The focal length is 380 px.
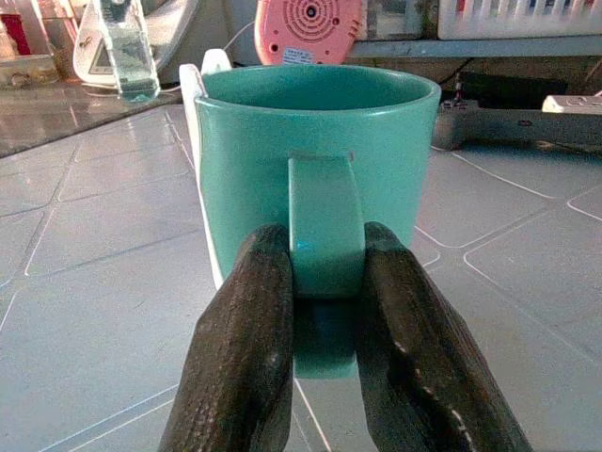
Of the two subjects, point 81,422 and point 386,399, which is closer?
point 386,399

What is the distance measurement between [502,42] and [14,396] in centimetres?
52.6

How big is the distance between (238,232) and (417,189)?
60mm

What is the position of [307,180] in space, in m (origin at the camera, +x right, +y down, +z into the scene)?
(0.001, -0.009, 0.086)

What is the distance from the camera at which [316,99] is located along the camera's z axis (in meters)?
0.175

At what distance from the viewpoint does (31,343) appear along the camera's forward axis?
155 millimetres

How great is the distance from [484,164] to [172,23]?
0.559 metres

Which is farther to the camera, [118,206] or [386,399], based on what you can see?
[118,206]

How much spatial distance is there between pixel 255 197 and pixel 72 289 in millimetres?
136

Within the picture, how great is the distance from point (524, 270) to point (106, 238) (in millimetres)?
232

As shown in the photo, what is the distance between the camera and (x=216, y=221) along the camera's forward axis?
0.121 meters

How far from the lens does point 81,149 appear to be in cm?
43.4

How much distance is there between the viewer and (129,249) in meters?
0.219

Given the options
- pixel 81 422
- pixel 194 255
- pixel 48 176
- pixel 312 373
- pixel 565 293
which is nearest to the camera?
pixel 312 373

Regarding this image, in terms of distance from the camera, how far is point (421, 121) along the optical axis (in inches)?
4.17

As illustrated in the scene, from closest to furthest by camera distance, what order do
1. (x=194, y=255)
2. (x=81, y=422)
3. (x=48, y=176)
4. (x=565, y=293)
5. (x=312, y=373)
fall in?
(x=312, y=373), (x=81, y=422), (x=565, y=293), (x=194, y=255), (x=48, y=176)

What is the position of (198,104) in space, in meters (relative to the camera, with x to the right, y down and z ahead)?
(-0.028, -0.031, 0.103)

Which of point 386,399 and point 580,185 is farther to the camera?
point 580,185

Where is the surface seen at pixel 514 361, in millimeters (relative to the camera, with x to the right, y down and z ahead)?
(77, 50, 136)

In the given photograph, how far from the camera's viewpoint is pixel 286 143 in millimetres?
93

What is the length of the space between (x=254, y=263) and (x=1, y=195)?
0.337 m

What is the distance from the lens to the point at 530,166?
1.009ft

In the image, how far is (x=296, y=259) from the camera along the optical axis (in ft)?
0.245
